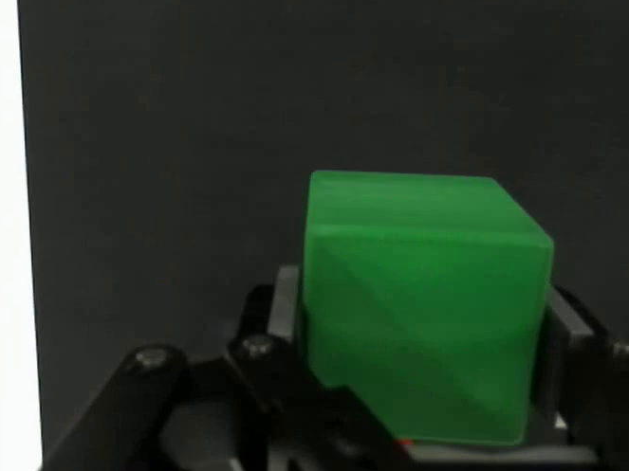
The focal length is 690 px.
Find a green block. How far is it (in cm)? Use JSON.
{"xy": [427, 251], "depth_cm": 14.5}
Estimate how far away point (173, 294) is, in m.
0.320
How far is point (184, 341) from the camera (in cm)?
33.2
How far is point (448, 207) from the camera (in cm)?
16.0
